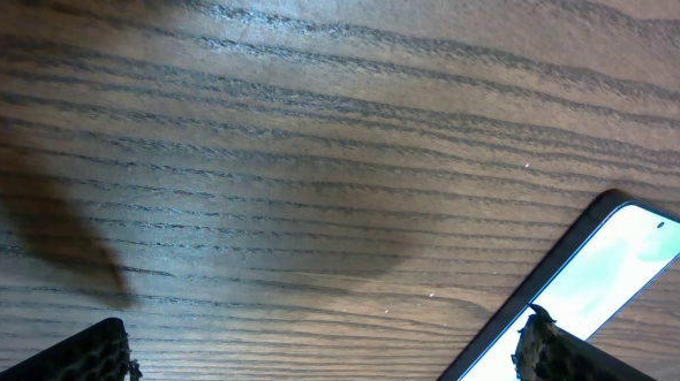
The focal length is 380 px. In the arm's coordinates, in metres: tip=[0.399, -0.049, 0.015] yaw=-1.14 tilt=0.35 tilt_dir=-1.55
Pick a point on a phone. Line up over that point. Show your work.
Phone: pixel (617, 248)
Going straight down, the gripper lands at: (284, 275)
Error right in the picture ≈ 0.140 m
Error up in the picture ≈ -0.018 m, ignoring height (the point only appears above the landing spot because of the viewpoint)
Picture right, in the arm's axes = (cos(yaw), sin(yaw)) = (cos(-1.14), sin(-1.14)) = (0.418, -0.909)
Picture up, in the arm's axes = (-sin(yaw), cos(yaw)) = (0.909, 0.418)
Move = error right · picture right + error up · picture up = 0.140 · (0.418, -0.909) + (-0.018) · (0.909, 0.418) = (0.042, -0.135) m
Target = tip + move = (0.399, -0.049) + (0.042, -0.135) = (0.441, -0.184) m
Length of the move = √(0.042² + (-0.135)²) = 0.141 m
Lined up before moving (within 0.02 m)? 0.141 ≥ 0.02, so no
